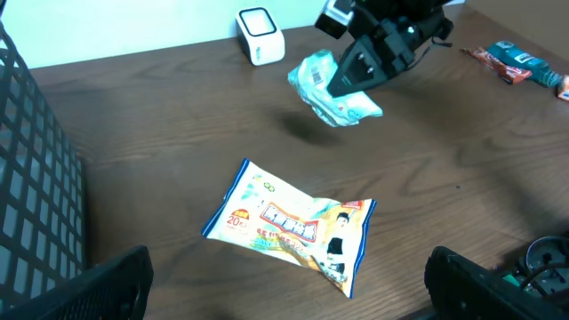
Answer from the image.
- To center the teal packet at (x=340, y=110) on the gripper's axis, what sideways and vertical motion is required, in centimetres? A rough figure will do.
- Right by 7 centimetres, then down by 4 centimetres.
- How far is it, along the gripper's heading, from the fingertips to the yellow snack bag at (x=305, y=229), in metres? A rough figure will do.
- ~0.26 metres.
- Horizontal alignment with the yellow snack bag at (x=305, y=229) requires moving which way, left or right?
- Right.
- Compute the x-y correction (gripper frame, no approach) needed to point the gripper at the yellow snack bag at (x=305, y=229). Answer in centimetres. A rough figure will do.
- Right by 3 centimetres, then down by 20 centimetres.
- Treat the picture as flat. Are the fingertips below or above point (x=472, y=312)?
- Above.
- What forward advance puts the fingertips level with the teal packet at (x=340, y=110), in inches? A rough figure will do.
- ~12 inches.
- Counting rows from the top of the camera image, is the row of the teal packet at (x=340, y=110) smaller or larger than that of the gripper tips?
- Smaller.
